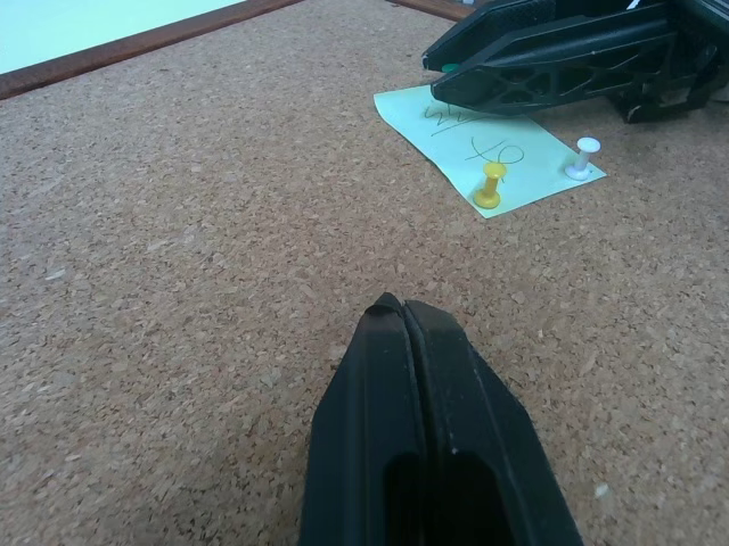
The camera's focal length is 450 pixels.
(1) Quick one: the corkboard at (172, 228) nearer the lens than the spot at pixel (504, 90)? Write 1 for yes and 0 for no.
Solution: 1
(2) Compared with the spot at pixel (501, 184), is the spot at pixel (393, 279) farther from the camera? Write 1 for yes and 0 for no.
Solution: 0
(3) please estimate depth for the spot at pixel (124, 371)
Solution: 0.097 m
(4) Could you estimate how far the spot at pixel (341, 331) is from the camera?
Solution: 0.105 m
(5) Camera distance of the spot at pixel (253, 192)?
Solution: 0.138 m
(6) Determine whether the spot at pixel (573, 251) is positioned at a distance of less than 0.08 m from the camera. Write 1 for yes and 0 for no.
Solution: 0
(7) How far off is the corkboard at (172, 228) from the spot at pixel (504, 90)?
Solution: 0.119 m
